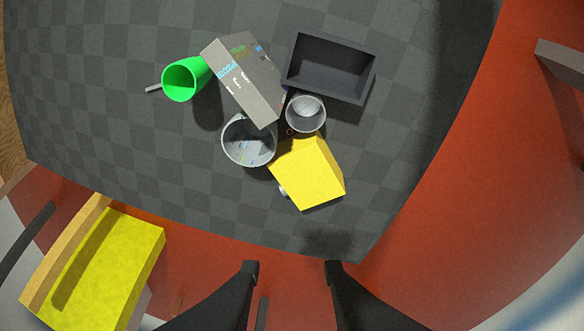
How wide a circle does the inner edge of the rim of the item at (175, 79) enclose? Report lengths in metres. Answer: 0.043
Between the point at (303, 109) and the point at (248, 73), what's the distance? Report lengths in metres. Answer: 0.134
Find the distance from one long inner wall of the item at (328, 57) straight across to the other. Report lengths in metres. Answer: 0.057
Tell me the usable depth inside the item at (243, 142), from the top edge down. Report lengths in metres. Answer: 0.064
